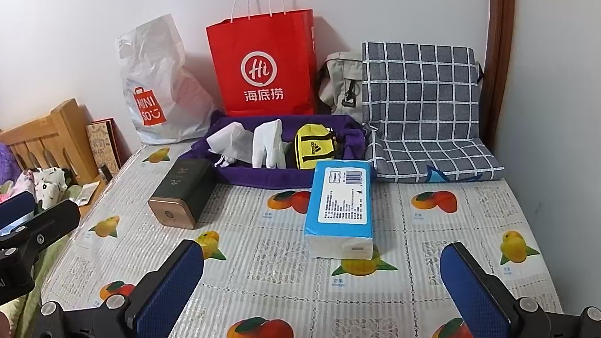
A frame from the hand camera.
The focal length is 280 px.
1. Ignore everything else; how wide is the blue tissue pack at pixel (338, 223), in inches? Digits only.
3.4
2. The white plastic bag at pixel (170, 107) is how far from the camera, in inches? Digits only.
22.5
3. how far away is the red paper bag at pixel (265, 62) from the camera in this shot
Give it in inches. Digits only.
23.0
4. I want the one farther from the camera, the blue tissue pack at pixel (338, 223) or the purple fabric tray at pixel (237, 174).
purple fabric tray
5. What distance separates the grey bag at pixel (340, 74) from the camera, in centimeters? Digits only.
61.0
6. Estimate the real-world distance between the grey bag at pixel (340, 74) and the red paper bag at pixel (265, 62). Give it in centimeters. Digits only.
17.2
